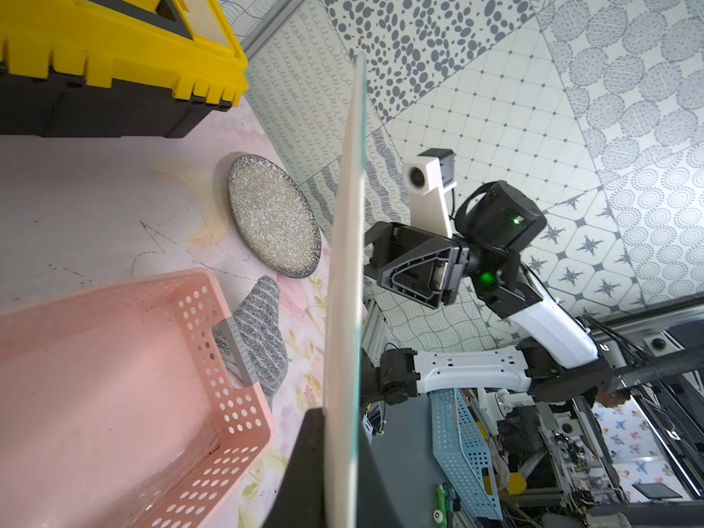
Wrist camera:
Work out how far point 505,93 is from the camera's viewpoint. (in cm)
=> 64.2 cm, roughly.
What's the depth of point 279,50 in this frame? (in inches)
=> Close to 28.9 in.
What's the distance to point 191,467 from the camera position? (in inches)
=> It's 12.7 in away.
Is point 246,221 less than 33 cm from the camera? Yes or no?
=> No.
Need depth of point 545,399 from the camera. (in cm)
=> I'd estimate 54.8 cm.
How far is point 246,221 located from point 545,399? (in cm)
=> Looks like 61.0 cm.
